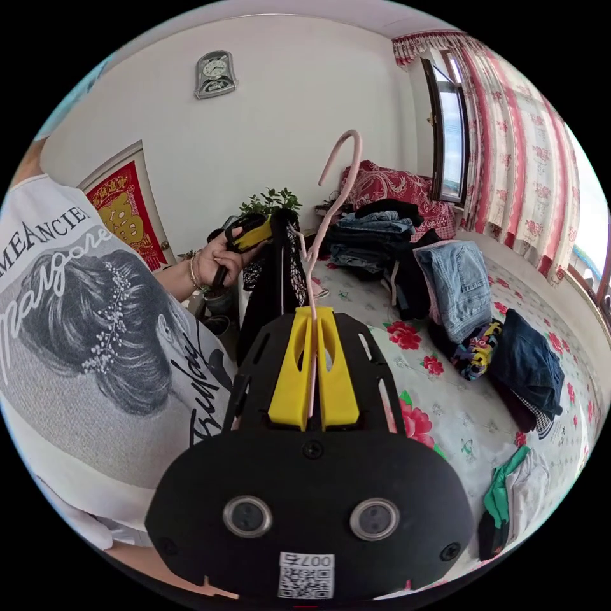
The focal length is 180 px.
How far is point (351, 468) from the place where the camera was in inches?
1.51

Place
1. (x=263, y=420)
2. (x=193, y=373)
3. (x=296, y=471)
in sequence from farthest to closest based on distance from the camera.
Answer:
(x=193, y=373)
(x=263, y=420)
(x=296, y=471)

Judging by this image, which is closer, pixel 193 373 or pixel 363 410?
pixel 363 410

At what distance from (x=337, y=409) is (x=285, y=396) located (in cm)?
2.1

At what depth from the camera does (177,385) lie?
6.16 inches

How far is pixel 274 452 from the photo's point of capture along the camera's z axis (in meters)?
0.043

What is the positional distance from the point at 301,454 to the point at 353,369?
0.138 ft

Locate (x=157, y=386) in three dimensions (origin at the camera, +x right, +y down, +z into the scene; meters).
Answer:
(-0.140, 0.071, 0.128)

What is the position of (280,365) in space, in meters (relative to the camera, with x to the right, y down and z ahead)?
(-0.010, 0.024, 0.078)

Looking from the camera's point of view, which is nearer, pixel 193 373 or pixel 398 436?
pixel 398 436

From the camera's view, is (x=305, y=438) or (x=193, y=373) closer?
(x=305, y=438)

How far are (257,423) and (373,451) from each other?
0.041m

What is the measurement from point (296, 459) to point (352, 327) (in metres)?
0.071

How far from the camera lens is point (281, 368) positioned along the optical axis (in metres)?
0.076

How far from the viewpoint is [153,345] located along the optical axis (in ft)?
0.466

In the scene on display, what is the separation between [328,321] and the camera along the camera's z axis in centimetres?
10.2

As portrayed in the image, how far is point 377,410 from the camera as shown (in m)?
0.058

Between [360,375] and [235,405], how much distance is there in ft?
0.174

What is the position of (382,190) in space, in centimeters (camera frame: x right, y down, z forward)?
(61.4, -94.7, 113.0)

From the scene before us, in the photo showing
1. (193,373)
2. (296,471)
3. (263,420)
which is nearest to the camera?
(296,471)

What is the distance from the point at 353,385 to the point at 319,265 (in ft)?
3.576

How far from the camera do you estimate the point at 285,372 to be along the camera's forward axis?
2.96 inches

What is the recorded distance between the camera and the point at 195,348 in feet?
0.714
